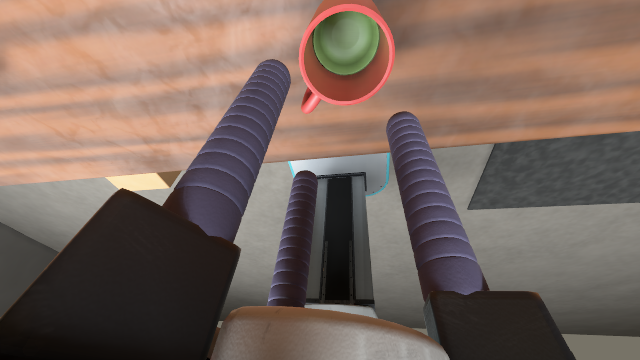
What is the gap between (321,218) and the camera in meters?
1.054

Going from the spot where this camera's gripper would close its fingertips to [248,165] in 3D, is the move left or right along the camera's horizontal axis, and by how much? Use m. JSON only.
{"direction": "left", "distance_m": 0.024}

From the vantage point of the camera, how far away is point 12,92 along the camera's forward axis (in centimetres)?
33.2

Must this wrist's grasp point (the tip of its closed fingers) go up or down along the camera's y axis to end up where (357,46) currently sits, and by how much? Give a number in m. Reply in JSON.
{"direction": "up", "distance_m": 0.108}

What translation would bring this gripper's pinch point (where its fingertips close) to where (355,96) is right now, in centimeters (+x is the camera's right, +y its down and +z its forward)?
(2.8, -4.6, 8.0)

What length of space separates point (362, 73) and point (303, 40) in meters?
0.082

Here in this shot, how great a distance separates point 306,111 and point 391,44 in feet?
0.316

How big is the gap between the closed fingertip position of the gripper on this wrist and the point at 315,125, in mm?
203

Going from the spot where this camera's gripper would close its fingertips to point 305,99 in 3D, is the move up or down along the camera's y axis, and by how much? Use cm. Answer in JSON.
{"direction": "up", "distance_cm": 5.6}

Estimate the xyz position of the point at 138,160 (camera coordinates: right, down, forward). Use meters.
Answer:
(-0.315, -0.034, 0.411)

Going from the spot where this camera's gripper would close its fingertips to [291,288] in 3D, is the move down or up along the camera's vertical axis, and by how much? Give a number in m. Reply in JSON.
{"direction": "down", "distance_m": 0.077}

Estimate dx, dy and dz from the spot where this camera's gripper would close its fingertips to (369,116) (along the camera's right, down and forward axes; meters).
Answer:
(0.062, -0.055, 0.181)

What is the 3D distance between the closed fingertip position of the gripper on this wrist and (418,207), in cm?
7.5

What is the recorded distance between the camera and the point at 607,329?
3.423 meters

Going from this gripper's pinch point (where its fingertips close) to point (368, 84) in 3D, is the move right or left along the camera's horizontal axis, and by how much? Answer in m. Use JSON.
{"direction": "right", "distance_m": 0.040}

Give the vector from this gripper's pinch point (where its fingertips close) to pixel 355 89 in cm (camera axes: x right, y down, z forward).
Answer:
(2.9, -5.6, 8.8)

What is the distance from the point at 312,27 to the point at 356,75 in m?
0.083

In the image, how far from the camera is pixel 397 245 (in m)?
2.183

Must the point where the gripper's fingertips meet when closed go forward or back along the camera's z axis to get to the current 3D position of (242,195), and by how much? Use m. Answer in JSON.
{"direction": "back", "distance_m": 0.080}

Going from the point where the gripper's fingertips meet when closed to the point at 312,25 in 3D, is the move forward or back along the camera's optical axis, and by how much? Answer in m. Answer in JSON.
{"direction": "forward", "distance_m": 0.036}
